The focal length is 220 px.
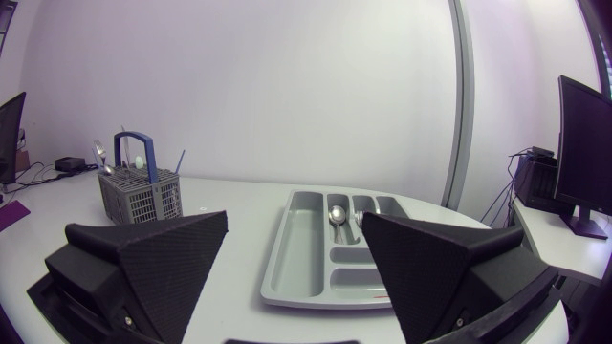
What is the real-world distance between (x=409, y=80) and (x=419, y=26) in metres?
0.28

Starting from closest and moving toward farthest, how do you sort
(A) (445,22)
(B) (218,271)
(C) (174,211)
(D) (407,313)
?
(D) (407,313)
(B) (218,271)
(C) (174,211)
(A) (445,22)

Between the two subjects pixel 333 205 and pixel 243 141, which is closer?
pixel 333 205

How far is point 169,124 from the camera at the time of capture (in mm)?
770

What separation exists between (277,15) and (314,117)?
42.5cm

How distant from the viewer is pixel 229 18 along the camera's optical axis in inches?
27.07

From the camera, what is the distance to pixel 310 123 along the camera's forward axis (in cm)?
78.5

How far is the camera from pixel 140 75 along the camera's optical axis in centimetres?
71.7

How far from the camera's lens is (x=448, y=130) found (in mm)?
791

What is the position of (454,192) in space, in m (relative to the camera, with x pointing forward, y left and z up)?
(0.591, -0.533, -0.107)

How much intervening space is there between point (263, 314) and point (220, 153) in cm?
66.1

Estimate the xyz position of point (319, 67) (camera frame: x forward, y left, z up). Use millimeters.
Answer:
(743, -83, 344)

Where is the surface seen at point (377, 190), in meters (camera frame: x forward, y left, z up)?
(0.840, -0.325, -0.121)

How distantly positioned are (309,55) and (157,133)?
2.263ft

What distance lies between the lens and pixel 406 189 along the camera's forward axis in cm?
84.2

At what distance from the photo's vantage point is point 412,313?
0.05 meters

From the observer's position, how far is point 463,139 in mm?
555

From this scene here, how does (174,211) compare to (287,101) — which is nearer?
(174,211)

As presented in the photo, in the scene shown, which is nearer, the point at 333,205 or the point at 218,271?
the point at 218,271

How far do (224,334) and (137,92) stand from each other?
0.97 meters

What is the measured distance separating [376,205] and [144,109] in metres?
0.95

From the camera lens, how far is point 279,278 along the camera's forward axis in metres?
0.31

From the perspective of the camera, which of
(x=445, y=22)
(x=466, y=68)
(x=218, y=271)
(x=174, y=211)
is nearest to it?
(x=218, y=271)
